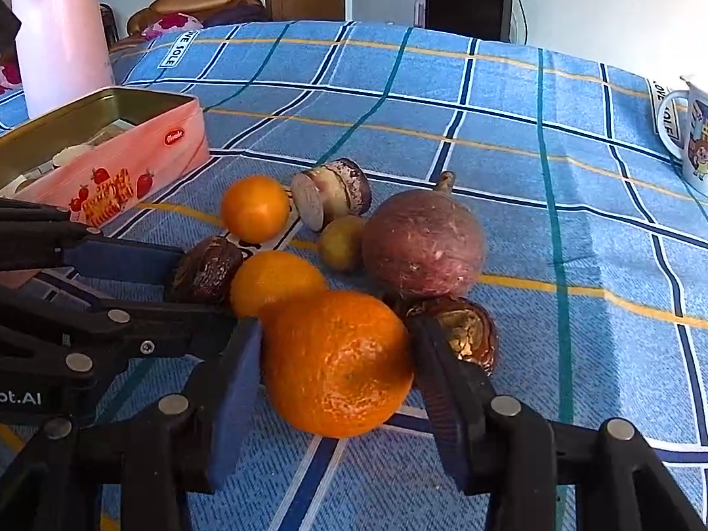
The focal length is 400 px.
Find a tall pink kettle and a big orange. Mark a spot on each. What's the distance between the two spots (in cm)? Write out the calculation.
Tall pink kettle: pixel (62, 50), depth ≈ 39.1 cm
Big orange: pixel (270, 279), depth ≈ 14.0 cm
Gap in the image plane ≈ 40.1 cm
Depth gap = 39.1 − 14.0 = 25.1 cm
Straight-line distance = √(gap in the image plane² + depth gap²) = √(40.1² + 25.1²) = 47.3 cm
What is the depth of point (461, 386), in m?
0.084
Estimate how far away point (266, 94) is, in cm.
41.0
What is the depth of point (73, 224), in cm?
15.1
